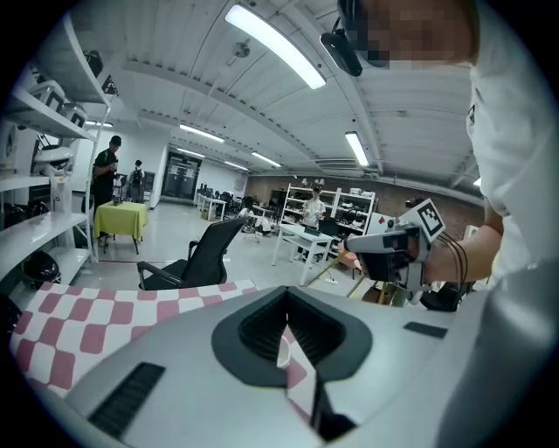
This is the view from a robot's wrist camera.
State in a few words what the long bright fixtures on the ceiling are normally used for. Lighting the room
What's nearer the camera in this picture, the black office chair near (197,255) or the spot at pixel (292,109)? The black office chair near (197,255).
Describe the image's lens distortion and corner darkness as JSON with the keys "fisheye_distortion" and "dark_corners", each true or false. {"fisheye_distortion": true, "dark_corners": true}
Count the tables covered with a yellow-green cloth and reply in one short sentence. There is one table covered with a yellow-green cloth.
